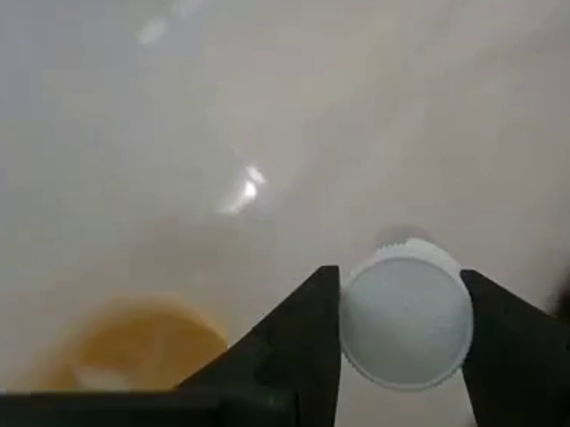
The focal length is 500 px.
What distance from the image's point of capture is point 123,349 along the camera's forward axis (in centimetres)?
28.1

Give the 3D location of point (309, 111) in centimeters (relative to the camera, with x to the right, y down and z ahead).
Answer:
(1.6, -6.2, 30.4)

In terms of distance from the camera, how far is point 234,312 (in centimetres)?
29.6

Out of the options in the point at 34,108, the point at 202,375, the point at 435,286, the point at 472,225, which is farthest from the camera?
the point at 472,225

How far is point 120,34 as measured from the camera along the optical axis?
0.277 metres

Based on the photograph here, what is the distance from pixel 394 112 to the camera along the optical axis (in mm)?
318

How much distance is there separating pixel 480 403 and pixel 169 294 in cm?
22.3

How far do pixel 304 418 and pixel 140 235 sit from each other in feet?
0.747

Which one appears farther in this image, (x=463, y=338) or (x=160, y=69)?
(x=160, y=69)

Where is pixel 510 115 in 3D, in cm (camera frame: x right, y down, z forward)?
(16.5, -7.1, 34.2)

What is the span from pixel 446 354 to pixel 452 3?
30.6cm

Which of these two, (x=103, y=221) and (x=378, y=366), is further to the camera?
(x=103, y=221)

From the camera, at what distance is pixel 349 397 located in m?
0.315

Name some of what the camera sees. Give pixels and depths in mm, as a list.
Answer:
- white-capped medicine bottle (407,324): 89 mm

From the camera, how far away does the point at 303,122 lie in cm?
30.3

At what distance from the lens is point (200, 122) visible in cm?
28.8

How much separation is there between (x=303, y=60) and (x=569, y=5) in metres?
0.225

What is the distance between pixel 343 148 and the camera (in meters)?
0.310
